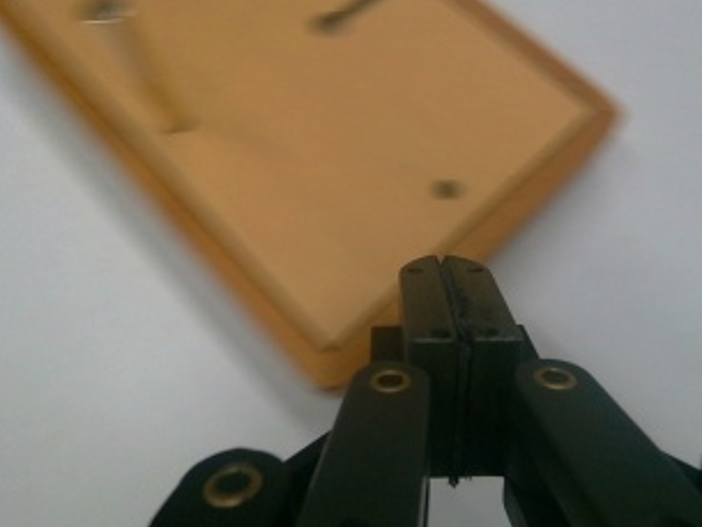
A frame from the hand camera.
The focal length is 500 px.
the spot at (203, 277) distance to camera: 0.151 m
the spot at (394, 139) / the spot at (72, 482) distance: 0.128 m
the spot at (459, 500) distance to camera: 0.127 m
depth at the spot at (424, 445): 0.058 m
